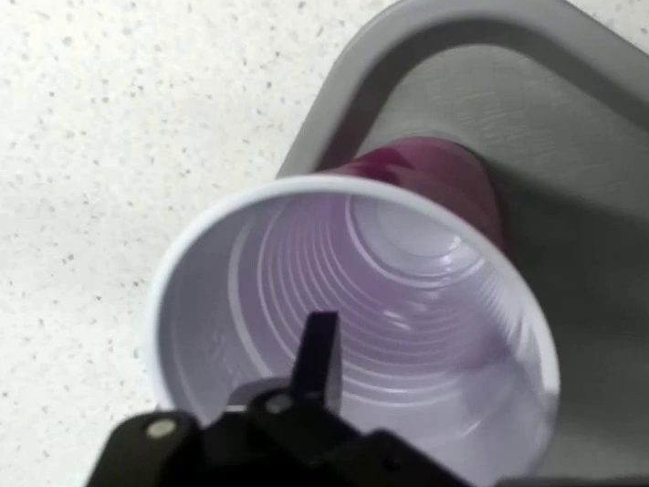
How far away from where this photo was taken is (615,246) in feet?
0.772

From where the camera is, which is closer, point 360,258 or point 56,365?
point 360,258

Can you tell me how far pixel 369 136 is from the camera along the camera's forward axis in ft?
0.804

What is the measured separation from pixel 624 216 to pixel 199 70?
166 millimetres

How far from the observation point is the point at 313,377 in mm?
126

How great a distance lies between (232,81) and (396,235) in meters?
0.086

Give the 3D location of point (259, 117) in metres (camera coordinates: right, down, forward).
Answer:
(-0.024, -0.048, 0.258)

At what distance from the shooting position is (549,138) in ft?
0.748

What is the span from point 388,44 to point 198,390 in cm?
12.4

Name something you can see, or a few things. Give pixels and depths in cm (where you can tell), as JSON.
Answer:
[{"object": "purple cup", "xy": [424, 333]}, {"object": "tray", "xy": [605, 121], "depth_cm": 22.1}]

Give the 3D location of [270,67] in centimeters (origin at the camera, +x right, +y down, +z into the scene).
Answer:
(-1.9, -6.4, 24.9)

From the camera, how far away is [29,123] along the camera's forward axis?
0.287 metres

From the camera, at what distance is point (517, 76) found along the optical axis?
0.223 m

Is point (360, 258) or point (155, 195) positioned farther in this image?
point (155, 195)

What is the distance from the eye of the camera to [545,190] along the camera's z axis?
0.771ft

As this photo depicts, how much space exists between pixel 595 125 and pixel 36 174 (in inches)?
8.90

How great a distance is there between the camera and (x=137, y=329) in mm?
313

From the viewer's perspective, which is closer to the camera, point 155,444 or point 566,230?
point 155,444
